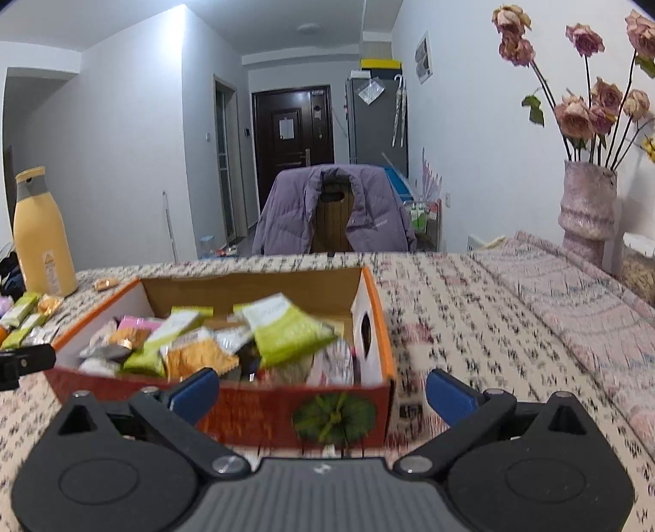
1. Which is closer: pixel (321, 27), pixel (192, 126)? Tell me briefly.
Looks like pixel (192, 126).
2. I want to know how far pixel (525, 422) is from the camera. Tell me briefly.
That's 0.07 meters.
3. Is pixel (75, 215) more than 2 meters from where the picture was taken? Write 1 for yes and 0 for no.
1
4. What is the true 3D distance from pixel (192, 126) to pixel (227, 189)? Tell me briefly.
It's about 1.10 meters.
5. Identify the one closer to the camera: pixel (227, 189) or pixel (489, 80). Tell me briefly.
Pixel (489, 80) sits closer.
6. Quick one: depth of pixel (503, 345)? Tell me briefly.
Pixel (503, 345) sits about 0.33 meters away.
